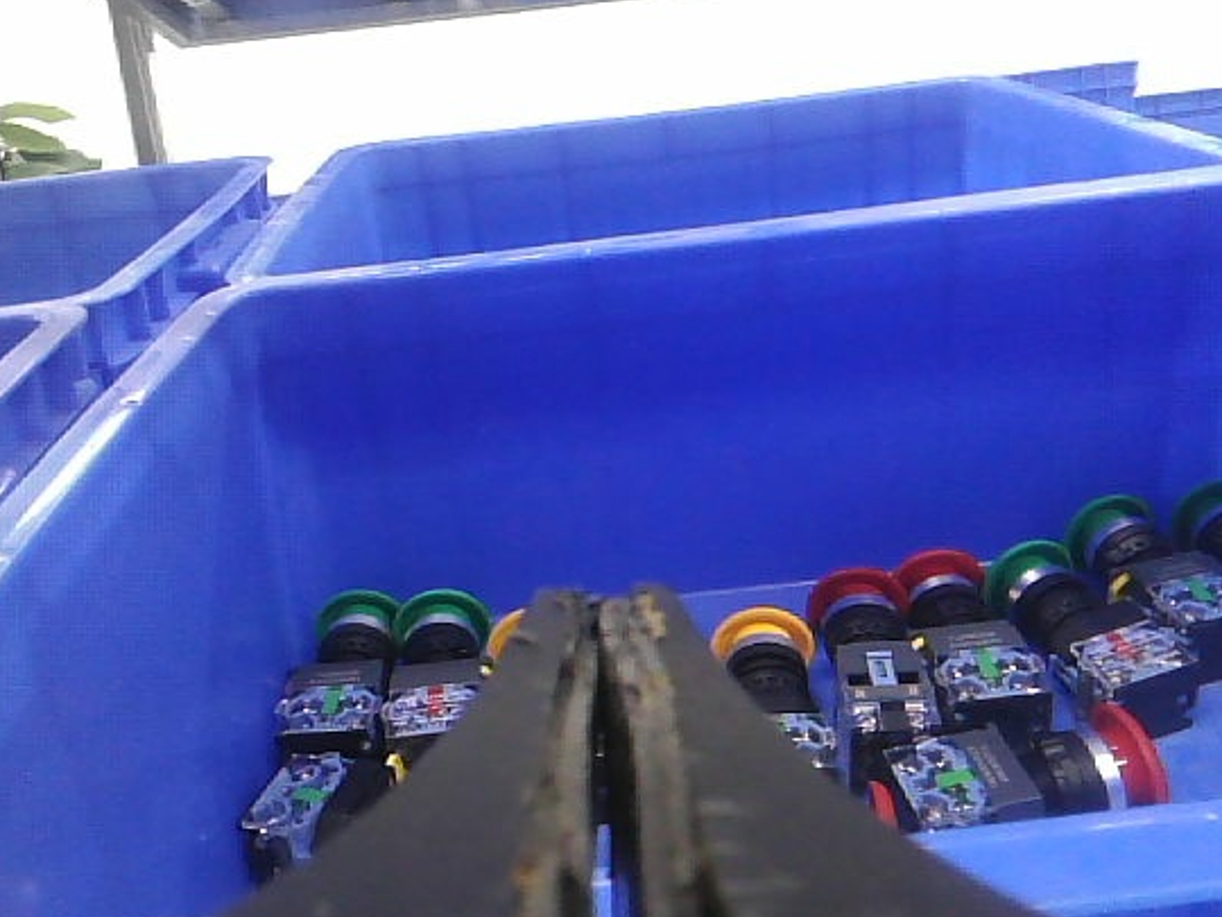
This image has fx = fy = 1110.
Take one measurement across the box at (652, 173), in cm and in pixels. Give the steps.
Real size ~ 42.3 cm
Edge pixels: (279, 211), (1151, 124)
Apparent size = sqrt((1151 - 279)**2 + (211 - 124)**2) = 876 px
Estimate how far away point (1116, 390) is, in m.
0.449
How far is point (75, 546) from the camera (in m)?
0.270
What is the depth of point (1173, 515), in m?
0.464
